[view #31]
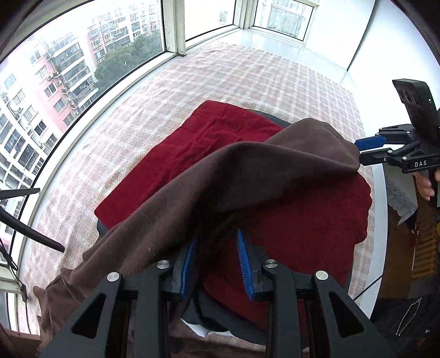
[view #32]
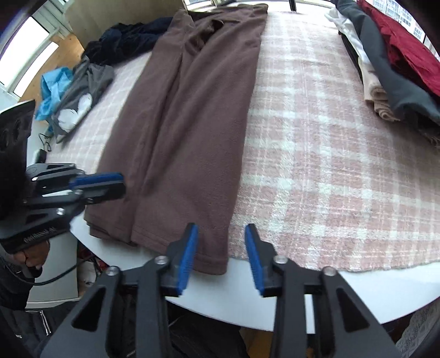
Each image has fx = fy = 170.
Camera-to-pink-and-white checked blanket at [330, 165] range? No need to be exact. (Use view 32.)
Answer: 5 in
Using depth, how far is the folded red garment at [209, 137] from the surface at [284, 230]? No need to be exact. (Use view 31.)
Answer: 5 in
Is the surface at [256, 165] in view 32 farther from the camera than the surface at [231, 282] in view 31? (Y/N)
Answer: Y
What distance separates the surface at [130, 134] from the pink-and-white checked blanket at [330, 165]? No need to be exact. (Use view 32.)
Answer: 9 in
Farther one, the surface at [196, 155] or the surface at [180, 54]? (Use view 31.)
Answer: the surface at [180, 54]
